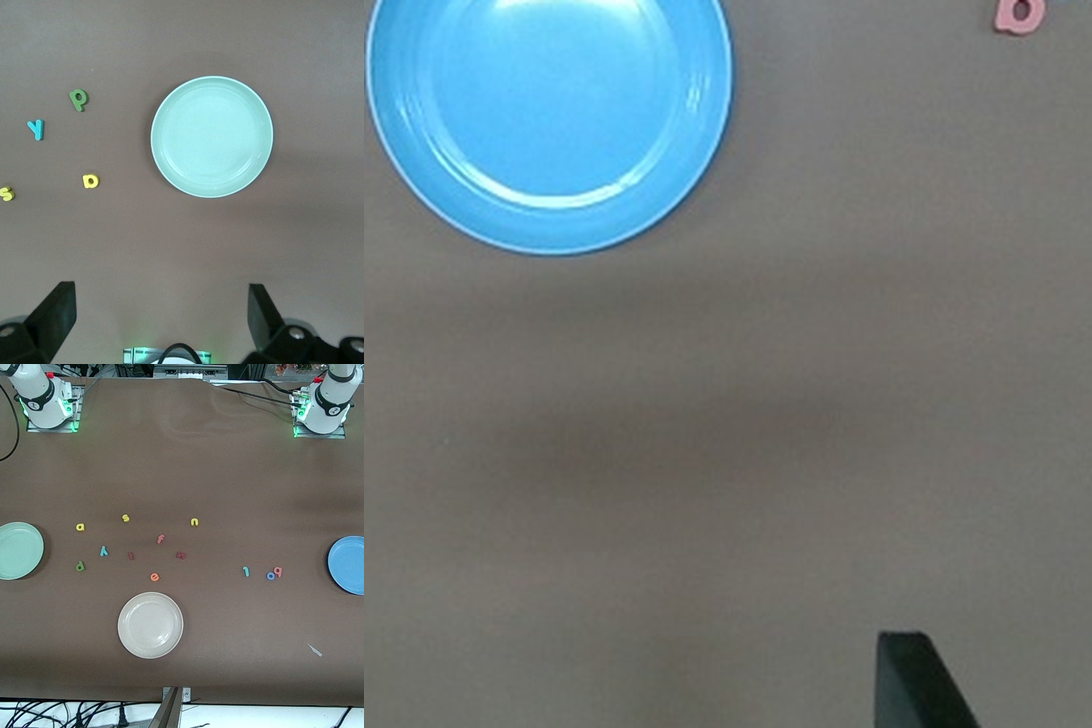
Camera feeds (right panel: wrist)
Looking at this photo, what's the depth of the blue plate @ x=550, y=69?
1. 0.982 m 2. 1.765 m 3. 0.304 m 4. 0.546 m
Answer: 4
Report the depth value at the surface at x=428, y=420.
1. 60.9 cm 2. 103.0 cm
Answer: 1
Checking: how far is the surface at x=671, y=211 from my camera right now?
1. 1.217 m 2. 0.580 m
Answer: 2
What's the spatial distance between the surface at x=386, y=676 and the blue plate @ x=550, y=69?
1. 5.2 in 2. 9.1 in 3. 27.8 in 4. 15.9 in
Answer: 4
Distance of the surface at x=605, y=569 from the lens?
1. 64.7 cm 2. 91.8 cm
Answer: 1
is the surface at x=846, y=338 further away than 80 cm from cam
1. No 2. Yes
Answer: 1
